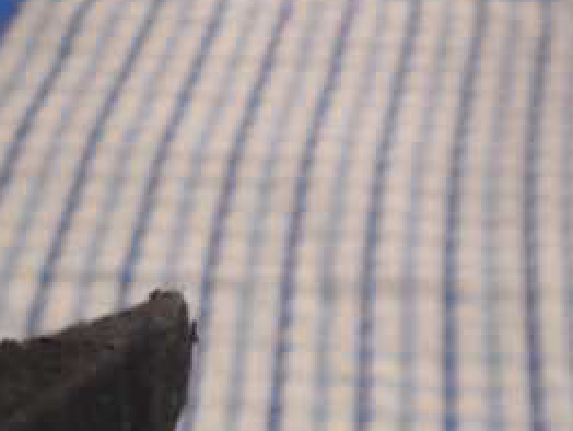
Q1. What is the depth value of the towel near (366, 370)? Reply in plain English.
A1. From the lens, the towel near (366, 370) is about 435 millimetres away.

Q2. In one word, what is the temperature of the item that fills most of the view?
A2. Indeterminable

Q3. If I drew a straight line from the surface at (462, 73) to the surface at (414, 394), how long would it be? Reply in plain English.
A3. The distance separating the surface at (462, 73) and the surface at (414, 394) is roughly 174 millimetres.

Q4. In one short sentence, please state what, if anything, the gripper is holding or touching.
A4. The gripper is not visibly holding anything, and it is unclear whether it is touching the striped fabric.

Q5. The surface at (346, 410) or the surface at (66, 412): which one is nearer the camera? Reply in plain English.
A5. Between the surface at (346, 410) and the surface at (66, 412), the lens is nearest to the surface at (66, 412).

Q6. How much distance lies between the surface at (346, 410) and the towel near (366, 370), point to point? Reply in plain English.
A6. In the real scene, the surface at (346, 410) and the towel near (366, 370) are separated by 17 millimetres, point to point.

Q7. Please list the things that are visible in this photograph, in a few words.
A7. Striped cloth, dark pointed gripper-like part, blue corner area

